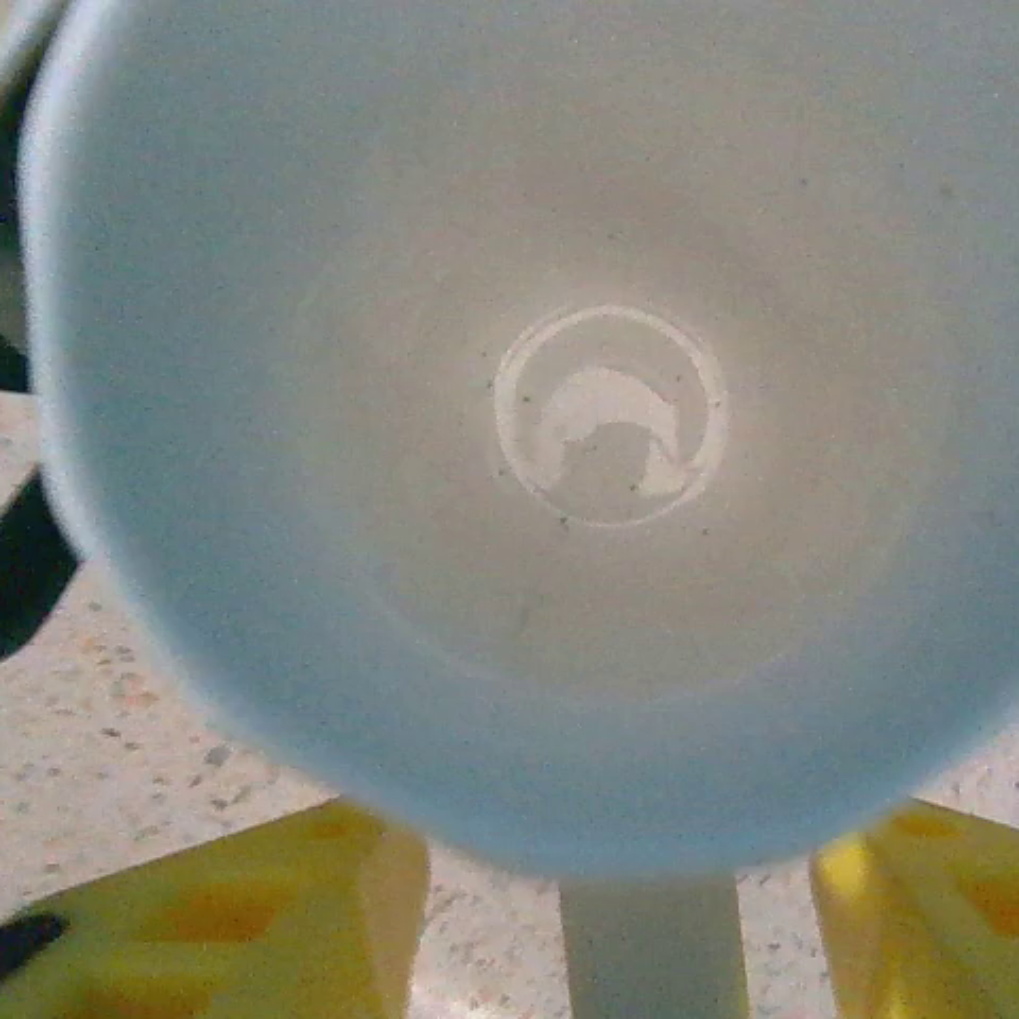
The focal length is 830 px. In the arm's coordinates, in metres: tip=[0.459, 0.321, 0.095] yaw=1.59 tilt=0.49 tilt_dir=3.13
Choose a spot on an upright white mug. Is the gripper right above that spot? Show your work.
Upright white mug: pixel (603, 427)
Where the gripper would land: (610, 701)
Offset right in the image ≈ -0.001 m
Offset up in the image ≈ 0.054 m
Image right, in the arm's axes = (cos(yaw), sin(yaw)) = (cos(1.59), sin(1.59)) = (-0.019, 1.000)
Image up, in the arm's axes = (-sin(yaw), cos(yaw)) = (-1.000, -0.019)
Move = offset right · image right + offset up · image up = -0.001 · (-0.019, 1.000) + 0.054 · (-1.000, -0.019) = (-0.054, -0.002) m
New position = tip + move = (0.459, 0.321) + (-0.054, -0.002) = (0.405, 0.319) m
Length of the move = √((-0.054)² + (-0.002)²) = 0.054 m
Lined up (within 0.02 m)? 0.054 ≥ 0.02, so no
